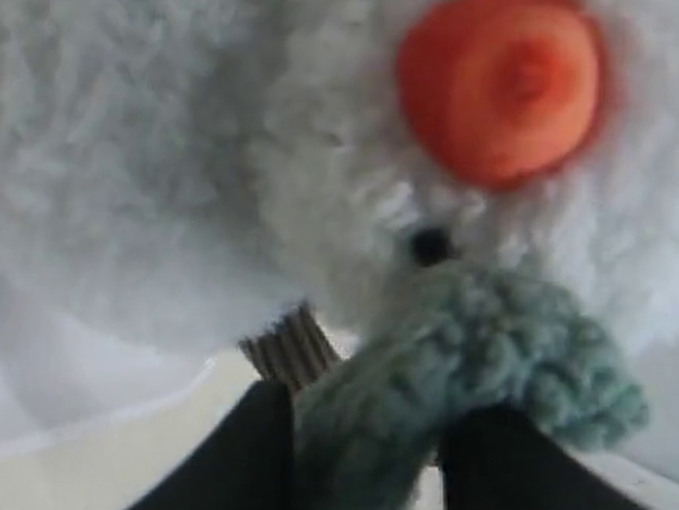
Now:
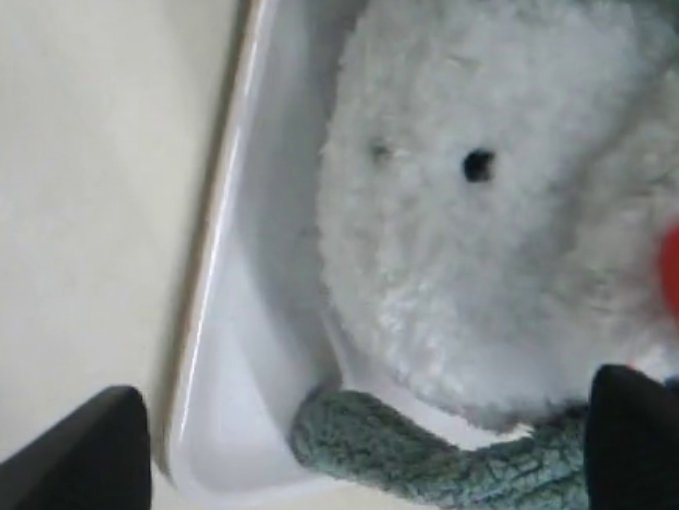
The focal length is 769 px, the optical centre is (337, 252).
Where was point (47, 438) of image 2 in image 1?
on the gripper
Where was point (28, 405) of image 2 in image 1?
out of view
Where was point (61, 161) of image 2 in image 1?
out of view
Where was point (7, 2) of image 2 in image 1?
out of view
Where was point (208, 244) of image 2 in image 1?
out of view
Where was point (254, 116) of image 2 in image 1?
out of view
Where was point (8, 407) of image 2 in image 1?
out of view
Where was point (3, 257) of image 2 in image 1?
out of view
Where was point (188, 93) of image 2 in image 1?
out of view
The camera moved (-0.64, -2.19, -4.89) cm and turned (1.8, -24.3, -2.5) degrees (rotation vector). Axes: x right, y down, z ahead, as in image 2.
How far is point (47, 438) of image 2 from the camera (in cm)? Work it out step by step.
Match in image 1: it moves with the camera, so can't triangulate
Depth by eye ~ 9.8 cm
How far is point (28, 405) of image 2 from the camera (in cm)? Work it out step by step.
Match in image 1: out of view, so can't triangulate
Depth by eye ~ 22.7 cm
